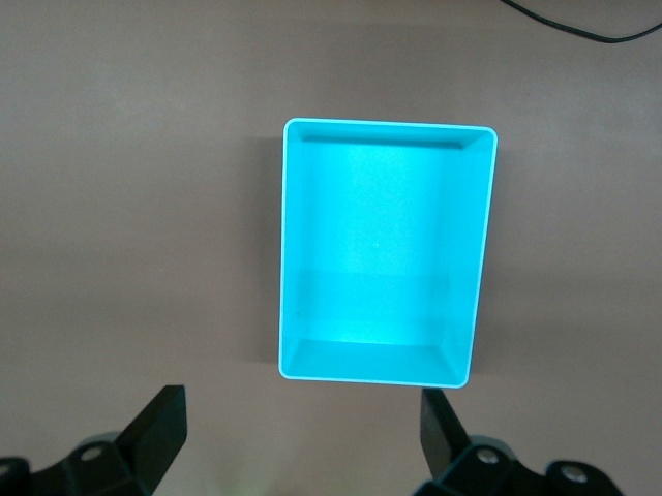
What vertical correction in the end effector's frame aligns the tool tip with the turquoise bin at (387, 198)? up by 84 millimetres
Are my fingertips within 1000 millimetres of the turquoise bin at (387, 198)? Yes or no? yes
